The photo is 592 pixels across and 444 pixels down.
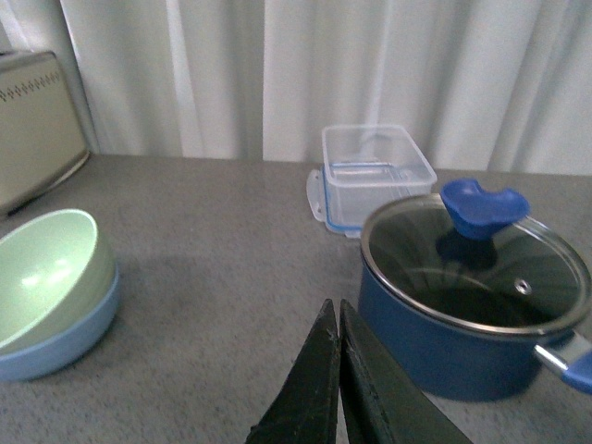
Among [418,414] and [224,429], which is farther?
[224,429]

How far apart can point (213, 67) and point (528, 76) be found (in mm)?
495

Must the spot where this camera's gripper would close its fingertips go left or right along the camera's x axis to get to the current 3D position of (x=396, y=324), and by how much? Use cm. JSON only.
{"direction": "right", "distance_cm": 6.5}

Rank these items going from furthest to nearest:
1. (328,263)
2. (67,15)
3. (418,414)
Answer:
(67,15), (328,263), (418,414)

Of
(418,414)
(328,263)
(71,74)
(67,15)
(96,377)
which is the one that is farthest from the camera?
(71,74)

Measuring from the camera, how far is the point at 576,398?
0.286 m

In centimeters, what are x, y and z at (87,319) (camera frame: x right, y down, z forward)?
(-15.7, 7.0, 27.5)

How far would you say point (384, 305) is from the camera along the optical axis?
0.274 metres

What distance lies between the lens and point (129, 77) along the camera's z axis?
0.607 meters

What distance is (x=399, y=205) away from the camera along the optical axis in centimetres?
34.7

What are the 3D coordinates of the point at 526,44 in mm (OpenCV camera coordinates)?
(329, -259, 521)

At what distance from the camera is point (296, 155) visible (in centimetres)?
66.3

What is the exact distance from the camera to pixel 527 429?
26.5 cm

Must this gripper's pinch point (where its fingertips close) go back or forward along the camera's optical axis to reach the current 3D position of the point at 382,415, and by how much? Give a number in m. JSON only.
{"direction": "back", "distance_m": 0.038}

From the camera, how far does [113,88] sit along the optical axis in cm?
60.9

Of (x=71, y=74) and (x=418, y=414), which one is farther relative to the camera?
(x=71, y=74)

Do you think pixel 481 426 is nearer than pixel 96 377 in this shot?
Yes

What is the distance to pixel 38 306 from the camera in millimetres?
336

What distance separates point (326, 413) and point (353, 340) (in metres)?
0.022

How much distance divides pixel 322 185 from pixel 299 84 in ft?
0.560

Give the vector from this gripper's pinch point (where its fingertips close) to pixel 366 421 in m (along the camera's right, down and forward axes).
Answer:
(0.005, 0.014, -0.031)

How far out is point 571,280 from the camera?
0.264 meters

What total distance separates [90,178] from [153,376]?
438 mm

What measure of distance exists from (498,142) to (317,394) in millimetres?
688

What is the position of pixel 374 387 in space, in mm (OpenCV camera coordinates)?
(14, 30, 68)

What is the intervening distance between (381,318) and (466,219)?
97mm

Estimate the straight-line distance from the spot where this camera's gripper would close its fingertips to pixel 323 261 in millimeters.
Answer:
328
